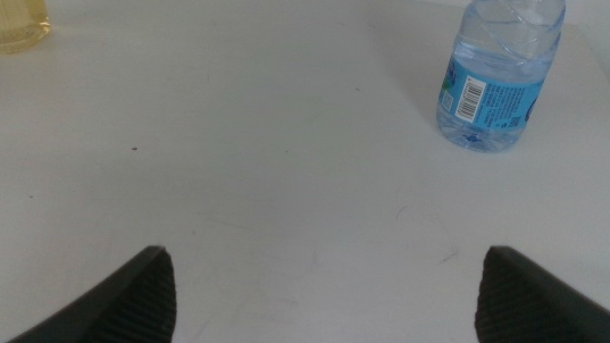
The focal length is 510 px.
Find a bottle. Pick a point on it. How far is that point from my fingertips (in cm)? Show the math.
Where the fingertips would meet: pixel (331, 279), depth ≈ 11.9 cm
Bottle: pixel (509, 35), depth ≈ 32.4 cm
Forward = object depth − fingertip depth = 32.4 − 11.9 = 20.5 cm
Right of the fingertips ≈ 12.3 cm
Down from the fingertips ≈ -9.8 cm
Total distance = √(forward² + right² + down²) = √(20.5² + 12.3² + (-9.8)²) = 25.8 cm
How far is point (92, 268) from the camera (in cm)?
27.1
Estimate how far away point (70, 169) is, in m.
0.328
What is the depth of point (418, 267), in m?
0.290
